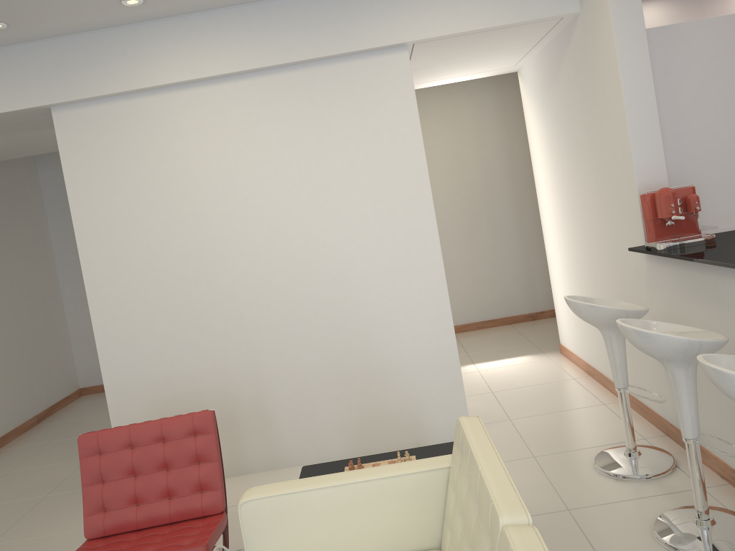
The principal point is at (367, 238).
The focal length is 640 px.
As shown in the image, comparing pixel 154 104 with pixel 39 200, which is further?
pixel 39 200

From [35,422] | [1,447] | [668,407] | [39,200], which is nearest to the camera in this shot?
[668,407]

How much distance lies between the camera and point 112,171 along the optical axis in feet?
14.4

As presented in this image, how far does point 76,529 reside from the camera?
13.3 ft

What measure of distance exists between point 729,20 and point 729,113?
57 centimetres

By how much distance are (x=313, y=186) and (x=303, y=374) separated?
1311mm

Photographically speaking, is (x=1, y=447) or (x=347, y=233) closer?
(x=347, y=233)

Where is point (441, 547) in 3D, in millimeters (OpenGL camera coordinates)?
(267, -1124, -2309)

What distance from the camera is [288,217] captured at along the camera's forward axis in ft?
14.4

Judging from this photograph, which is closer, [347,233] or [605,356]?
[347,233]

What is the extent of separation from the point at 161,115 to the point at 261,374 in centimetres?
192

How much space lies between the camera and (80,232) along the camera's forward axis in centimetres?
442

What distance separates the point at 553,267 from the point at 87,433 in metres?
4.26

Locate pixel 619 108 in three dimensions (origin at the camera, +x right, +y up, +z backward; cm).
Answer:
(154, 79, -388)

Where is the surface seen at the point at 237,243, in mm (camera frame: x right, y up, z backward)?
(-899, -39, -4409)

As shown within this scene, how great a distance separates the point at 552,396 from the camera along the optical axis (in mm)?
5027

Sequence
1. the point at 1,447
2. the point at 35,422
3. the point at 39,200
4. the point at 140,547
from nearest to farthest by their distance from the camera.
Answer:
the point at 140,547
the point at 1,447
the point at 35,422
the point at 39,200

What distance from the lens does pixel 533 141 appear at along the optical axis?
5.93 m

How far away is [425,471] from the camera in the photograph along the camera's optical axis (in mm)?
2301

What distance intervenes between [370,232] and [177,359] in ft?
5.29

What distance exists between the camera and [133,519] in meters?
3.14

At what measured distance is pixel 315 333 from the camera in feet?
14.6

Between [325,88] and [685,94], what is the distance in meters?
2.31
